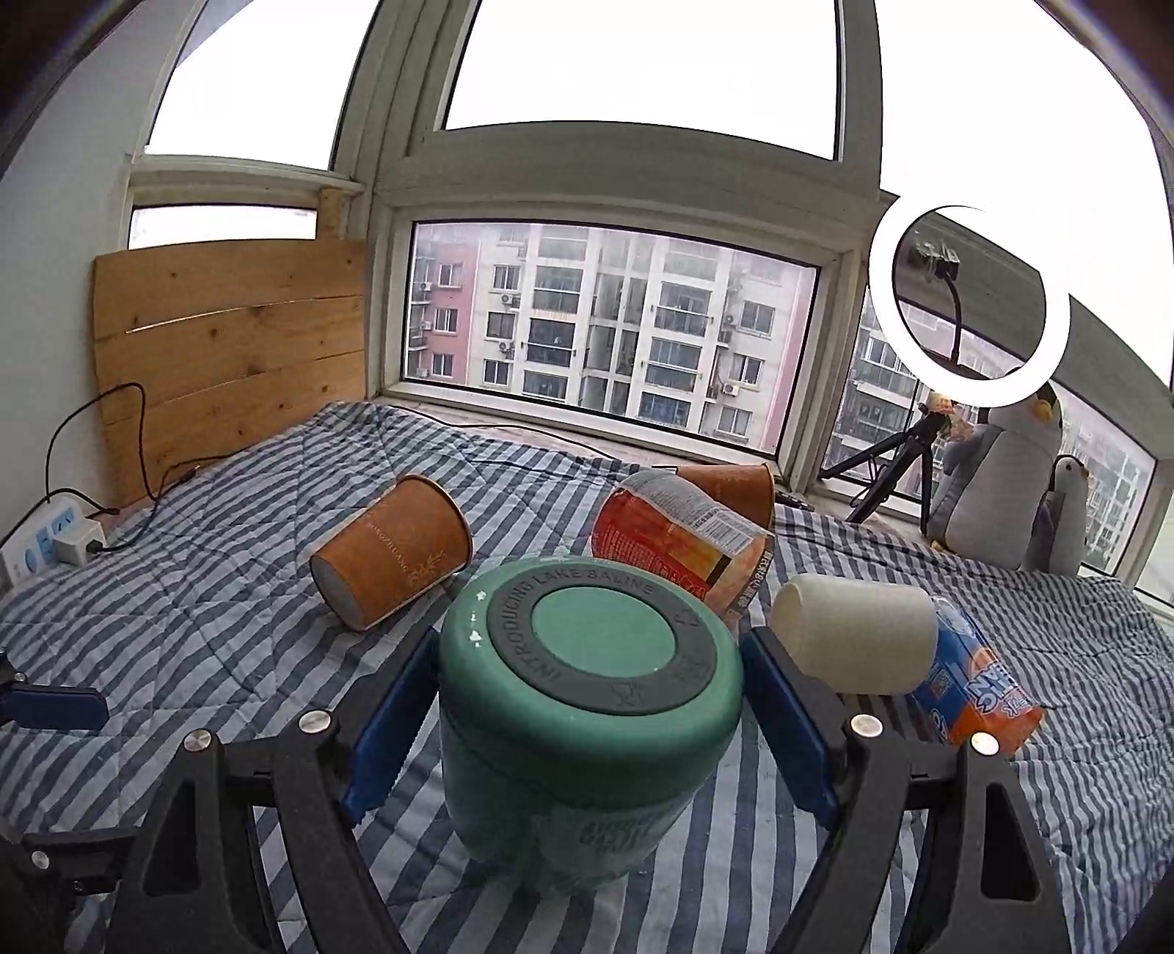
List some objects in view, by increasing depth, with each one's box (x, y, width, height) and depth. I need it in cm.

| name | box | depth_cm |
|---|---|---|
| white cylindrical container | [770, 574, 168, 121] | 21.6 |
| brown paper cup | [310, 475, 163, 156] | 24.7 |
| brown paper cup | [677, 464, 97, 67] | 38.1 |
| wooden plank board | [105, 352, 260, 154] | 42.9 |
| black tripod | [818, 411, 132, 123] | 43.9 |

